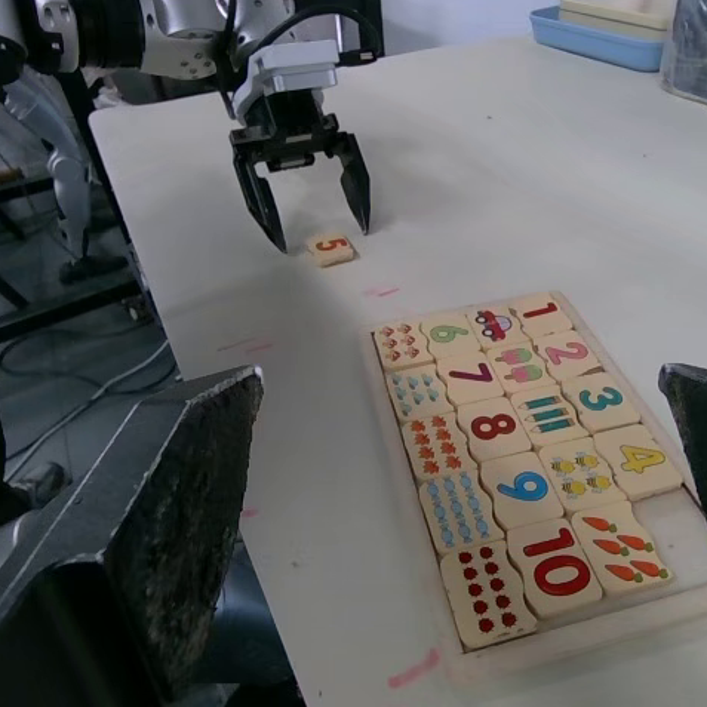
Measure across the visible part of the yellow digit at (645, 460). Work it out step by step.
Physical span ≈ 1.7 cm
Endpoints: (627, 460), (664, 460)
Span in the image = 664 - 627 = 37 px
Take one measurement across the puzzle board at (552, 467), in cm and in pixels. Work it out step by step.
Physical span ≈ 12.7 cm
Endpoints: (402, 510), (666, 435)
Span in the image = sqrt((666 - 402)^2 + (510 - 435)^2) = 274 px
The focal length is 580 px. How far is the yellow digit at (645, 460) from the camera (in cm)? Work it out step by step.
Distance from the camera = focal length * physical span / span in the image = 580 * 1.7 / 37 = 26.6 cm
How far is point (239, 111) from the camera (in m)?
0.411
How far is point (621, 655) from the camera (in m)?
0.196
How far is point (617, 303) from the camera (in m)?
0.347
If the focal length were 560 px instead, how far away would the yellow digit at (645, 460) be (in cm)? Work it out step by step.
Distance from the camera = focal length * physical span / span in the image = 560 * 1.7 / 37 = 25.7 cm
